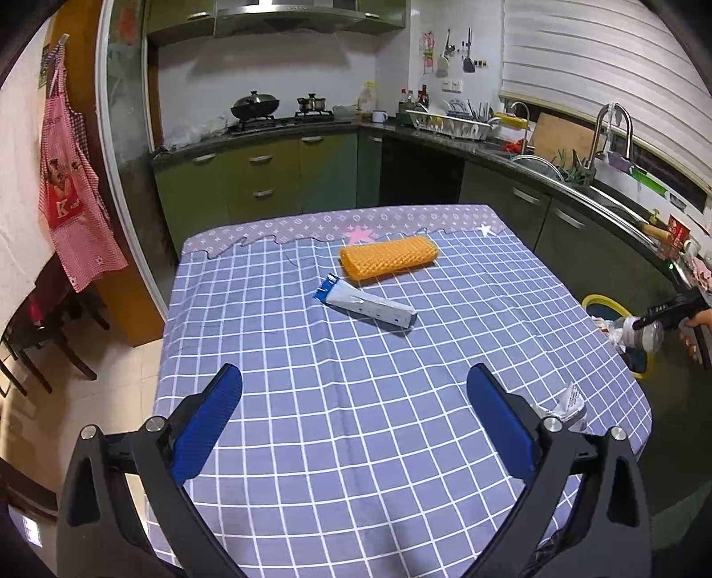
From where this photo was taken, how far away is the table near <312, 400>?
237 millimeters.
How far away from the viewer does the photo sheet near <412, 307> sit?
Photo sheet not visible.
